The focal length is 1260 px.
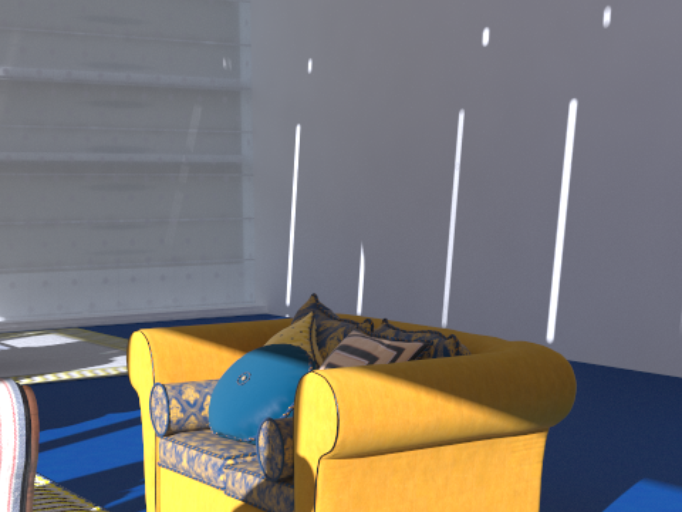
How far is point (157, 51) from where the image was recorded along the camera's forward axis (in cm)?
1429

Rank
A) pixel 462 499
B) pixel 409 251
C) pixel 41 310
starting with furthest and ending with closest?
pixel 41 310 → pixel 409 251 → pixel 462 499

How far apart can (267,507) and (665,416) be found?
401 centimetres

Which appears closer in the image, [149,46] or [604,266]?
[604,266]

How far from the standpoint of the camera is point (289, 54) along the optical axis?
14134 millimetres

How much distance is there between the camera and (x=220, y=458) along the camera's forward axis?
186 inches

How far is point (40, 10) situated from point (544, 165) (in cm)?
603

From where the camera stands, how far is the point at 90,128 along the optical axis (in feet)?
45.7

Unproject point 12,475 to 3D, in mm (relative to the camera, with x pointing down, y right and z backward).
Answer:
(483, -719, -2846)

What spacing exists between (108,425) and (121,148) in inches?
267

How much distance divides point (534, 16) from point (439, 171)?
188cm

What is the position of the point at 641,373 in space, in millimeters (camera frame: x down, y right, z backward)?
(900, 2303, -9495)

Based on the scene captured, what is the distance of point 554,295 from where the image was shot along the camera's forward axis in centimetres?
1045

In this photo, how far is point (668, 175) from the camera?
930cm

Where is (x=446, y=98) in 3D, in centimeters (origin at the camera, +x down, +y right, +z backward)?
(-145, 98, -1165)

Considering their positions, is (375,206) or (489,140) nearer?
(489,140)

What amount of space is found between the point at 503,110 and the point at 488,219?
3.23 feet

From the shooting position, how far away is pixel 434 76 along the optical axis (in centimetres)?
1181

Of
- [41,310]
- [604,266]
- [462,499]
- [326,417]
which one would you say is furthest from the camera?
[41,310]

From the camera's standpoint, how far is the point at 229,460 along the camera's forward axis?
4731 millimetres

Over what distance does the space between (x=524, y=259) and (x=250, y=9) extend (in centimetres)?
566

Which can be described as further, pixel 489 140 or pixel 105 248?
pixel 105 248

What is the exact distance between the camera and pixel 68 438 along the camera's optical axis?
7411mm
